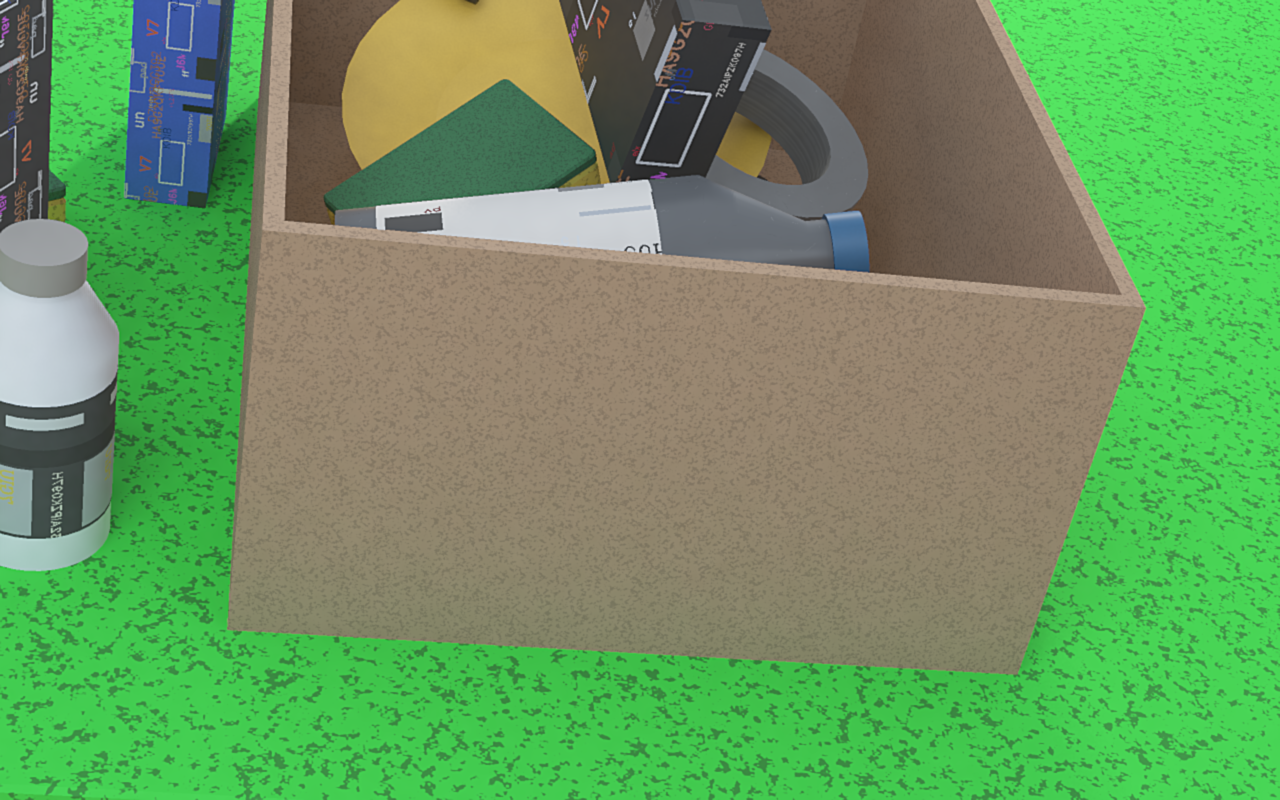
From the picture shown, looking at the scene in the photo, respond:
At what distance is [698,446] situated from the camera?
0.808 metres

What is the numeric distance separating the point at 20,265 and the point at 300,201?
303mm

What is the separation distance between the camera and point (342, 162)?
111.2cm

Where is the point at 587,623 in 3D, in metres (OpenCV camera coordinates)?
(-0.019, 0.082, 0.851)

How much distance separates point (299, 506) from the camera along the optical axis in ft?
2.641

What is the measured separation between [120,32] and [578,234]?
445 mm

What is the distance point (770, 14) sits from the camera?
3.777 feet

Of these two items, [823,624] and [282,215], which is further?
[823,624]

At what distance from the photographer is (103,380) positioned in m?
0.813

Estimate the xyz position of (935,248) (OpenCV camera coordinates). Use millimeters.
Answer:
(129, -66, 1010)

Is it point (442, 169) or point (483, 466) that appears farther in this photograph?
point (442, 169)

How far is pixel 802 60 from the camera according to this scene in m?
1.168

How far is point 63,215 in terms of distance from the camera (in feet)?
3.285

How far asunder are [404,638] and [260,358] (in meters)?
0.134

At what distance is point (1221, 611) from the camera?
3.097 ft

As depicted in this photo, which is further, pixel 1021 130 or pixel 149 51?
pixel 149 51

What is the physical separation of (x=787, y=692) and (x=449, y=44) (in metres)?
0.368
